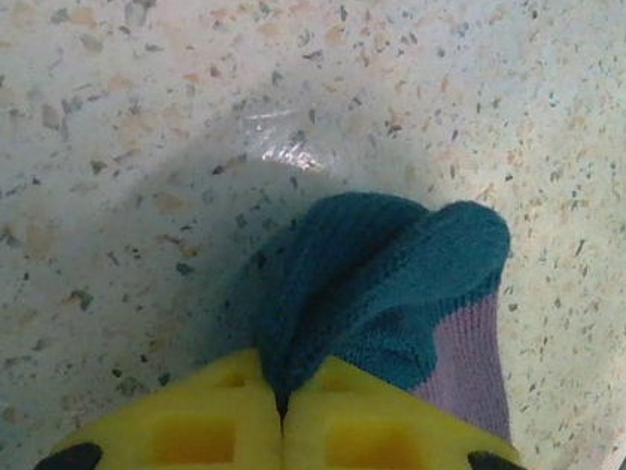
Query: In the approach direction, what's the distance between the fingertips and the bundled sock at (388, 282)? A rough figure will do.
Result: For the fingertips to be even with the bundled sock at (388, 282), the arm must advance 1cm.
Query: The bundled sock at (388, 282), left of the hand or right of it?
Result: Relative to the gripper, the bundled sock at (388, 282) is on the right.
